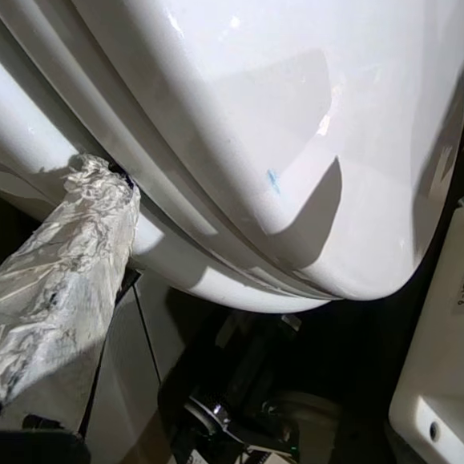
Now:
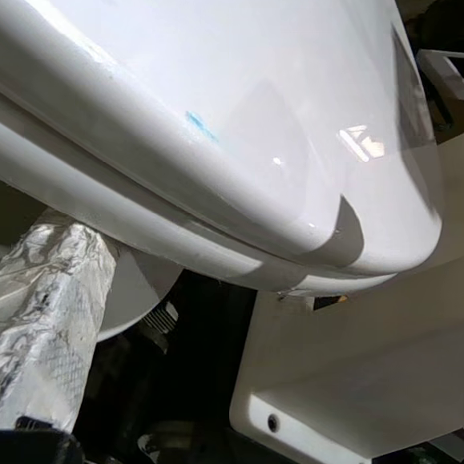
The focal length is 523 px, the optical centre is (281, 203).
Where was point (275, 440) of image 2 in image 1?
[432, 449]
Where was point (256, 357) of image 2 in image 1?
[427, 357]
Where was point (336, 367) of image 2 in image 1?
out of view
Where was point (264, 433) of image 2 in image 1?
[424, 439]
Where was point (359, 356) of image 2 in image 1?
out of view
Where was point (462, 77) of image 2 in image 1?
out of view
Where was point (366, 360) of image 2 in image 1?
out of view
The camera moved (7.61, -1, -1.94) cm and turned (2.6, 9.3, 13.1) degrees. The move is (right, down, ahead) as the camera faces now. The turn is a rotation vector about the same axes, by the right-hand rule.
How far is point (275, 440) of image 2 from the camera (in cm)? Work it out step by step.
Same point in image 1: (432, 449)
Lens distortion: small
With the camera's turn undone = (432, 449) rotated by (-2.6, -9.3, -13.1) degrees = (399, 437)
Shift in x = 399 - 275 = 124 px
Pixels from centre = 399 - 281 = 118 px
Depth = (focal length × move right - pixels from centre × move ahead) / shift = (523 × 7.61 - 118 × (-1.94)) / 124 = (3980.03 - (-228.92)) / 124 = 4208.95 / 124 = 33.9 cm
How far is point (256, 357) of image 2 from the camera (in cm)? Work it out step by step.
Same point in image 1: (427, 357)
Lens distortion: small
With the camera's turn undone = (427, 357) rotated by (-2.6, -9.3, -13.1) degrees = (373, 350)
Shift in x = 373 - 256 = 117 px
Pixels from centre = 373 - 281 = 92 px
Depth = (focal length × move right - pixels from centre × move ahead) / shift = (523 × 7.61 - 92 × (-1.94)) / 117 = (3980.03 - (-178.48)) / 117 = 4158.51 / 117 = 35.5 cm
